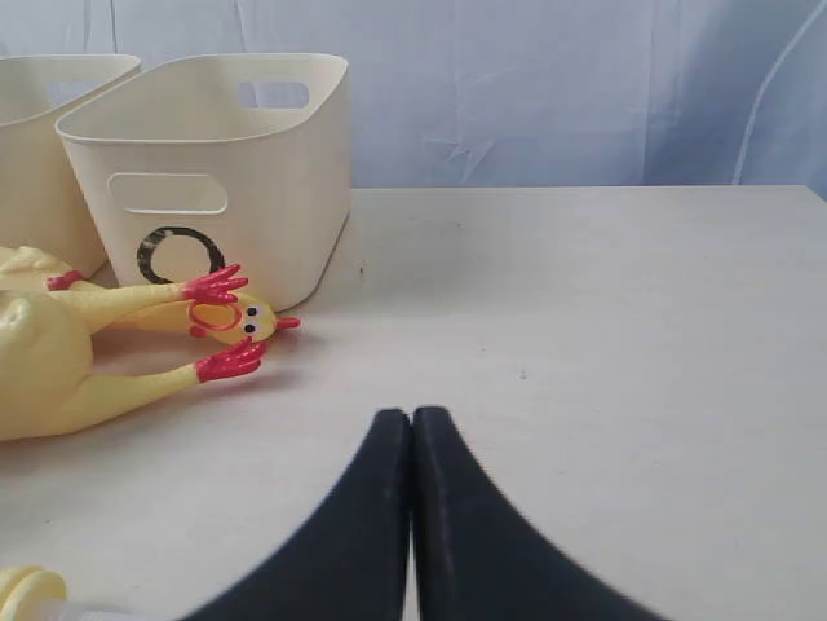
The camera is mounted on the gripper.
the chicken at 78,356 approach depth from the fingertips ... 23.6 cm.
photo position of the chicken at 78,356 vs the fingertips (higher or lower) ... Higher.
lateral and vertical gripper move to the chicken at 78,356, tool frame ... Left by 19.1 cm, then down by 9.9 cm.
